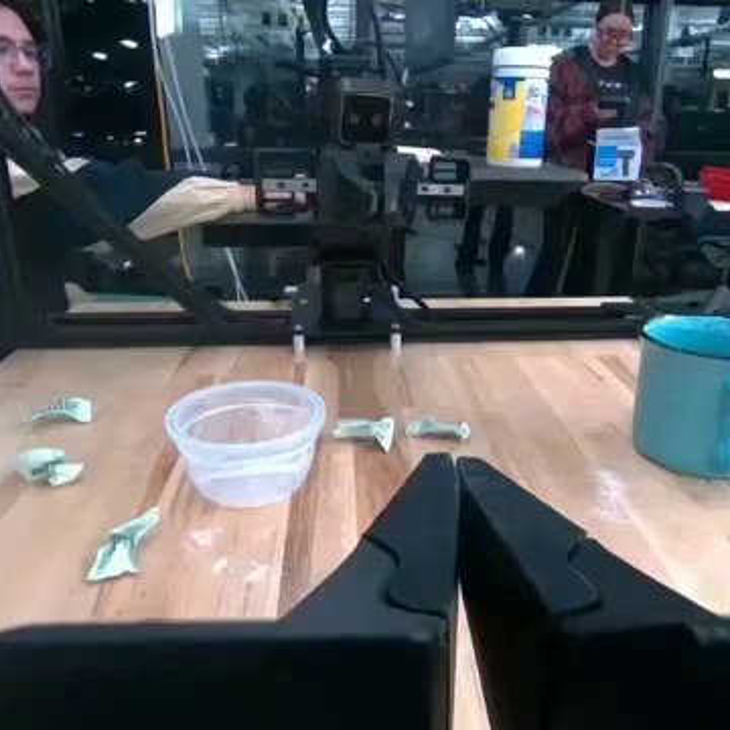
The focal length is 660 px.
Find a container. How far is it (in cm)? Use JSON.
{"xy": [242, 426], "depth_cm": 50.1}
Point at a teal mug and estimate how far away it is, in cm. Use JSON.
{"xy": [720, 376], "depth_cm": 44.0}
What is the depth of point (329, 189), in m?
0.534
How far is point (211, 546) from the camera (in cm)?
39.6
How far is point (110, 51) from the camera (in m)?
3.148
